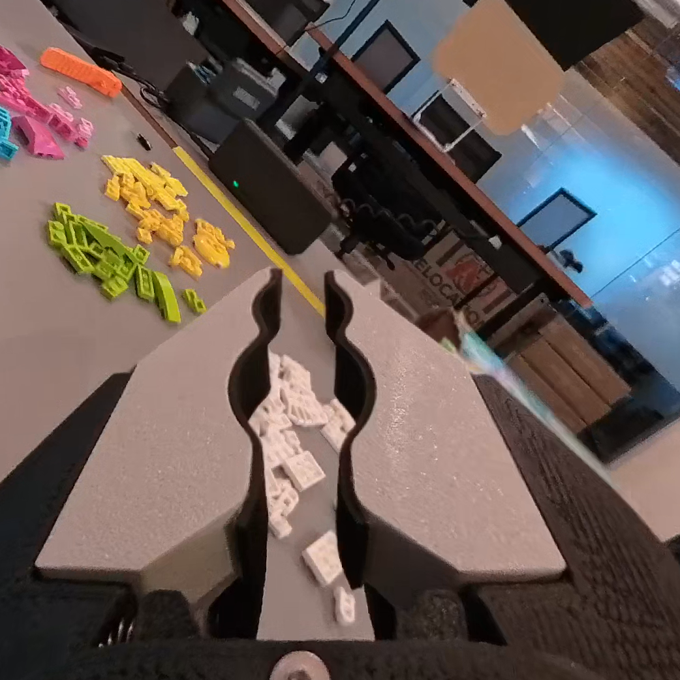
The spot at x=76, y=100 — depth? Roughly is fine.
=> The range from the camera to the spot at x=76, y=100 is 14 inches.
how far away is the spot at x=375, y=175 from the camera in this shot
Roughly is fine.
=> Looking through the camera, the spot at x=375, y=175 is about 97 inches away.
From this vantage point, how far off is the spot at x=296, y=236? Roughly is fine.
=> The spot at x=296, y=236 is at a depth of 19 inches.
Estimate how far from the lens the spot at x=521, y=425 is. Roughly is fine.
=> The estimated depth of the spot at x=521, y=425 from the camera is 3 inches.
Camera-to-spot at x=679, y=312 range? Roughly is fine.
=> The estimated depth of the spot at x=679, y=312 from the camera is 141 inches.
